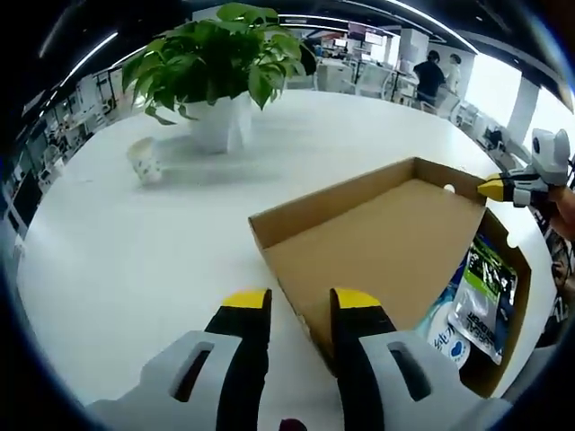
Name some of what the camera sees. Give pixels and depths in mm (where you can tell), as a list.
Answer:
- potted green plant (211, 63): 213 mm
- small cup (144, 160): 265 mm
- round white table (117, 261)
- green-and-white pouch (482, 287)

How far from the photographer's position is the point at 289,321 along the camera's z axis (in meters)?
0.17

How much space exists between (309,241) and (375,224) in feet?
0.24

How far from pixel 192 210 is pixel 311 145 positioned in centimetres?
27.6

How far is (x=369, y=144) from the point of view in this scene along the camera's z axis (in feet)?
1.41

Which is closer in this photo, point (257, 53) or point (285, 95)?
point (257, 53)

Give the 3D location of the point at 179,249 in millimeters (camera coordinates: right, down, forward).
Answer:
(-159, 55, 221)

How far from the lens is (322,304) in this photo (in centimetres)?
12.1

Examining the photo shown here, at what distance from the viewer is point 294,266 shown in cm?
15.7

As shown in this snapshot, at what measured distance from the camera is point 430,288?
4.56 inches

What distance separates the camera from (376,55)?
105.85 inches

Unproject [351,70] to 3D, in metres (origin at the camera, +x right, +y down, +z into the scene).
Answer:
(0.832, -2.054, 2.205)

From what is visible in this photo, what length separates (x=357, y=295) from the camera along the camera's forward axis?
0.09 metres

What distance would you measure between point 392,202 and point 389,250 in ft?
0.28

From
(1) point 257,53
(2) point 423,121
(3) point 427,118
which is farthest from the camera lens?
(3) point 427,118

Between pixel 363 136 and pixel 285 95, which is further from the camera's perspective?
pixel 285 95

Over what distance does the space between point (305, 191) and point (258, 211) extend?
0.08m

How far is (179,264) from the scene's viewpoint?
8.12 inches
